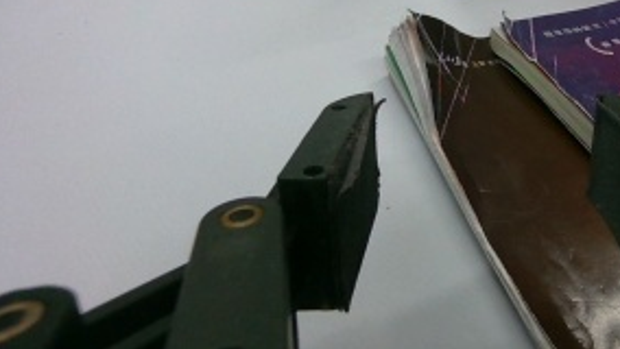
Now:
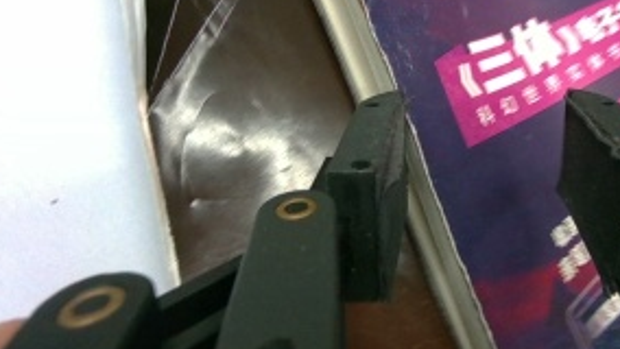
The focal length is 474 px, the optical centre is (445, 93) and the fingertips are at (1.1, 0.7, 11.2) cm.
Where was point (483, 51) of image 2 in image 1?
out of view
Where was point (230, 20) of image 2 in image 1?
[470, 93]
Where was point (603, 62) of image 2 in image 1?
out of view
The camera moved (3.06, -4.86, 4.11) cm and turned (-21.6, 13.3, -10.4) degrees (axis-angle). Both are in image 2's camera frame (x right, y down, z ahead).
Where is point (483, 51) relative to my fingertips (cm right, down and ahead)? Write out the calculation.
In image 1: out of view, so can't triangulate
Estimated depth ≈ 12.7 cm
Right of the camera = (x - centre x) * depth / focal length = (483 - 445) * 12.7 / 474 = 1.0 cm
Down from the camera = (y - centre y) * depth / focal length = (51 - 93) * 12.7 / 474 = -1.1 cm
Offset = (right, down, depth) - fingertips = (1.0, -1.1, 12.7) - (1.1, 0.7, 11.2) = (-0.1, -1.8, 1.5) cm
Between the fingers? no
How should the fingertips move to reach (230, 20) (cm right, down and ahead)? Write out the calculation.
In image 1: (470, 93)
Lens distortion: small
Without the rotation = (470, 93) rotated by (21.6, -13.3, 10.4) degrees = (373, -102)
Parallax in x = 373 - 230 = 143 px
Pixels from centre = 373 - 445 = -72 px
Depth = (focal length * move right - pixels from centre * move ahead) / parallax = (474 * 3.06 - (-72) * 4.11) / 143 = (1450.44 - (-295.92)) / 143 = 1746.36 / 143 = 12.2 cm
Right of the camera = (x - centre x) * depth / focal length = (230 - 445) * 12.2 / 474 = -5.5 cm
Down from the camera = (y - centre y) * depth / focal length = (20 - 93) * 12.2 / 474 = -1.9 cm
Offset = (right, down, depth) - fingertips = (-5.5, -1.9, 12.2) - (1.1, 0.7, 11.2) = (-6.6, -2.6, 1.0) cm
Between the fingers? no
